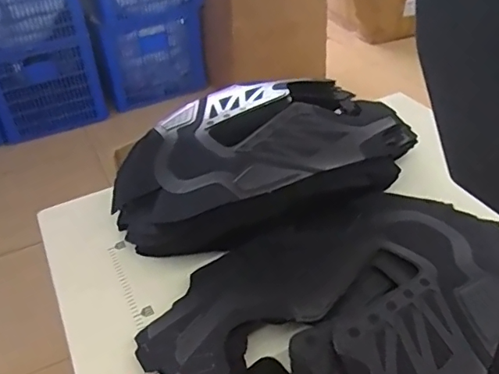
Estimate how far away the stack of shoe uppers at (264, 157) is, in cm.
56.0
